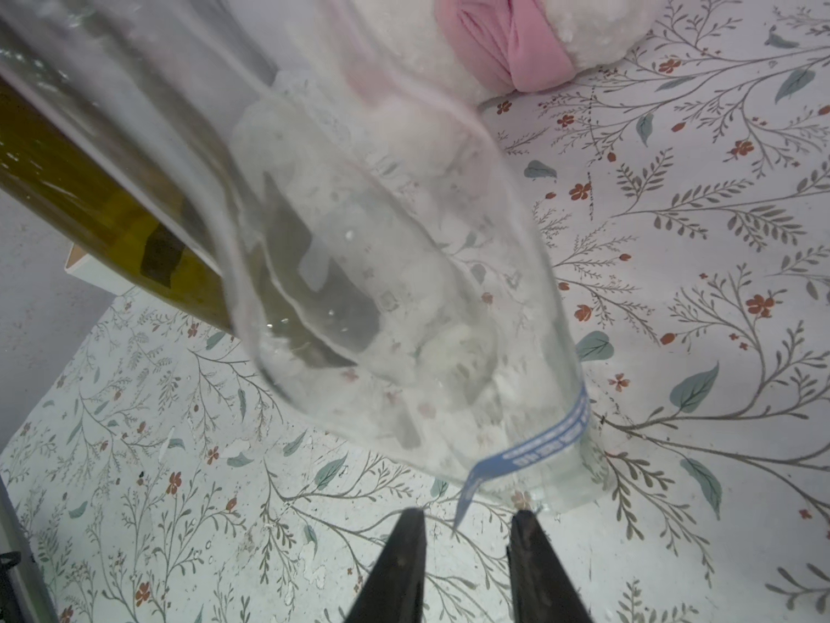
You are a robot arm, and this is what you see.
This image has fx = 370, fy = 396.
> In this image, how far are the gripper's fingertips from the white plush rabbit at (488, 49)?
I estimate 0.337 m.
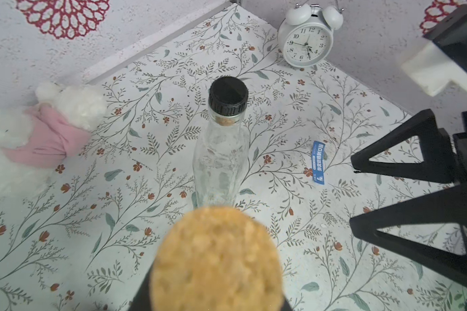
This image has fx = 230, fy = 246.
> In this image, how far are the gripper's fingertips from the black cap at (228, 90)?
I estimate 0.100 m.
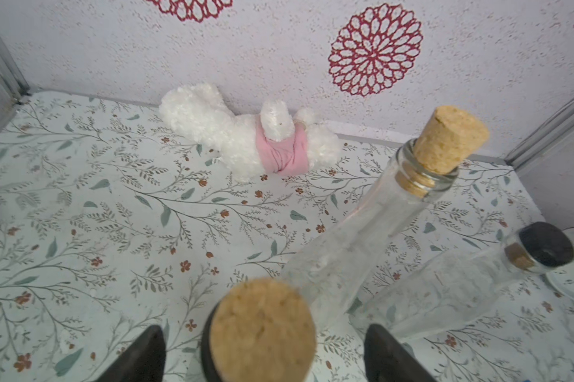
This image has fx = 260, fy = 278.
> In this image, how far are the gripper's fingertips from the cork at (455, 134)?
I estimate 0.104 m.
